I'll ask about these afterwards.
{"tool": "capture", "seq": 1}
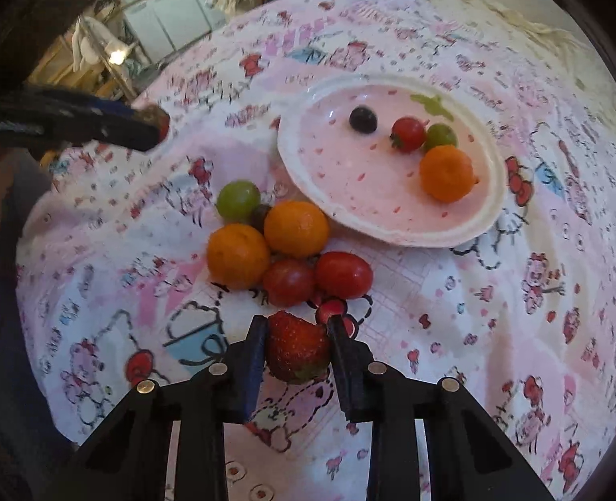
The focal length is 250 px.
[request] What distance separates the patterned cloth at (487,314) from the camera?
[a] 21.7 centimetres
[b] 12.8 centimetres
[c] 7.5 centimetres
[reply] b
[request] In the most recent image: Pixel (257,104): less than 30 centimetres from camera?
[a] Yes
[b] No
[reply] a
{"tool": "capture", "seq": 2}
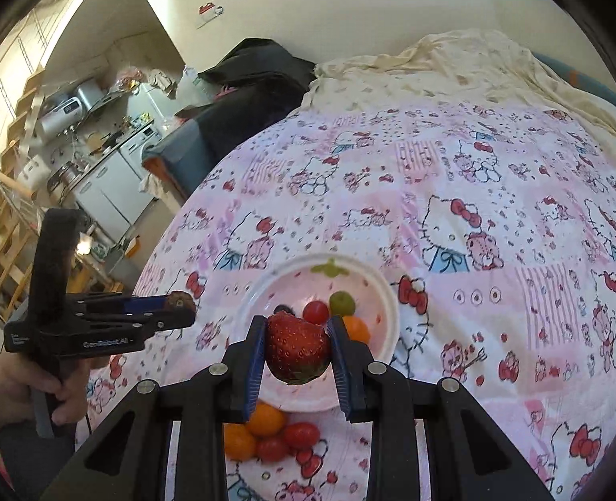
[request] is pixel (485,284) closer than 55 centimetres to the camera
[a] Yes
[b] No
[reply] a
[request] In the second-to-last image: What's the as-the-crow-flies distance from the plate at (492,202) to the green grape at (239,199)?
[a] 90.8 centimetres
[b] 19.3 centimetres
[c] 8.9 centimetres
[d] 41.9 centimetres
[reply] b
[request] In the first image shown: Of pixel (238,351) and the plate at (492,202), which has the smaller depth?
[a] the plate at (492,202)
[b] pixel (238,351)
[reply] b
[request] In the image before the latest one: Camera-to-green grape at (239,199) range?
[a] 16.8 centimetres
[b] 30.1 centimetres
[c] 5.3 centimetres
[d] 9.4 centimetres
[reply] a
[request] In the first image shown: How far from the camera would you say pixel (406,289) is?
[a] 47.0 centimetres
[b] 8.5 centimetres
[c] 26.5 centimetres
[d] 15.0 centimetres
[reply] d
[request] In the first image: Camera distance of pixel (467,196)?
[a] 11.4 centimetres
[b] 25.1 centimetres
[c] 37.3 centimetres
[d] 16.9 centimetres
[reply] d
